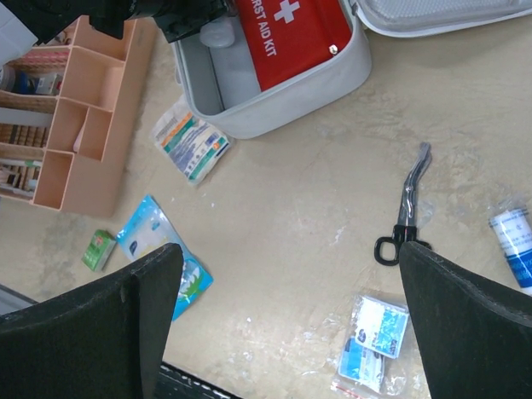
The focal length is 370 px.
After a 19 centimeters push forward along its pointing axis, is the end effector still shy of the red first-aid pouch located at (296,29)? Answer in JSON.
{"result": true}
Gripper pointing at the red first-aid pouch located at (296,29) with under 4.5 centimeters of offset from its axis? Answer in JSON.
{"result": false}
